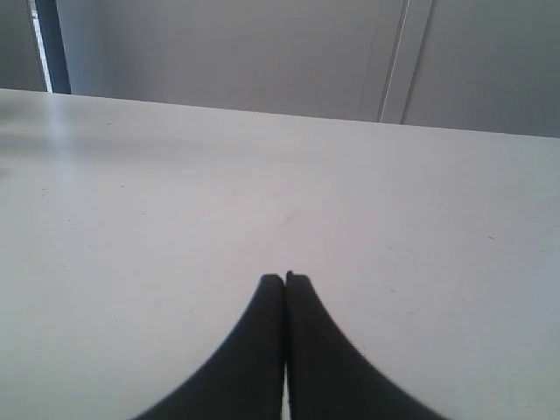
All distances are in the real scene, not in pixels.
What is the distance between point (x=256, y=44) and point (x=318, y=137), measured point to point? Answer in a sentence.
The distance is about 0.361 m.
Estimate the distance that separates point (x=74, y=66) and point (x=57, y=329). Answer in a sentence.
That's roughly 0.806 m.
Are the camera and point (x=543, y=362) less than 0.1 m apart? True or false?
false
